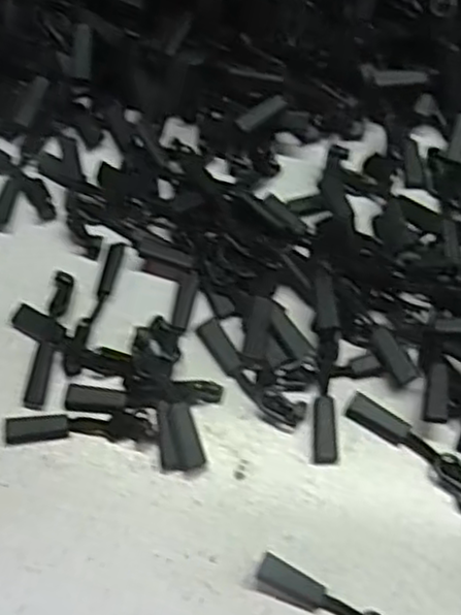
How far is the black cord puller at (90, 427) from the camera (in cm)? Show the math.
Edges: (4, 430), (152, 426)
True span ≈ 5.4 cm
Apparent span = √((152 − 4)² + (430 − 426)²) = 148 px
Focal length ≈ 760 px
Depth = focal length × true span ÷ apparent span = 760 × 5.4 ÷ 148 = 27.7 cm
